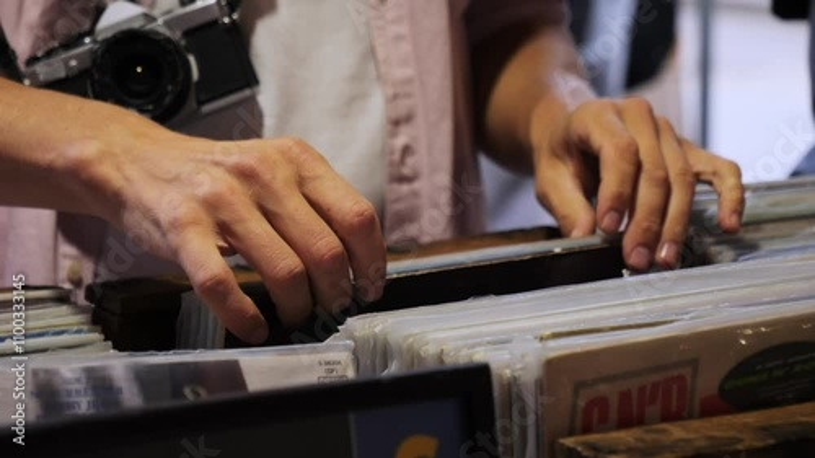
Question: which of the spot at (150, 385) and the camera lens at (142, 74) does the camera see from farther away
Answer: The camera lens at (142, 74)

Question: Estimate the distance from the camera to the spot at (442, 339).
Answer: 29.4 in

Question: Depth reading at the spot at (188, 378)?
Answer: 28.8 in

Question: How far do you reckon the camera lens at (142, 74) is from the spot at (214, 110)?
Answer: 2.3 in

